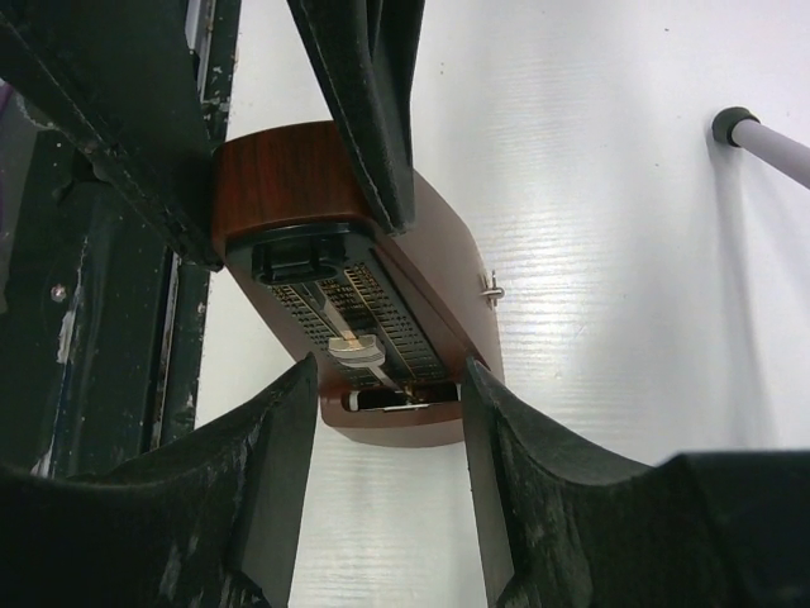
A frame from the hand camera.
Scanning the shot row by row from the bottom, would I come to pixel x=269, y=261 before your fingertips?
no
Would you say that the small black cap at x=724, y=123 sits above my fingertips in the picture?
yes
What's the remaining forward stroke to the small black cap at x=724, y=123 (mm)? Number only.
178
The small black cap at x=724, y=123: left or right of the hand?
right
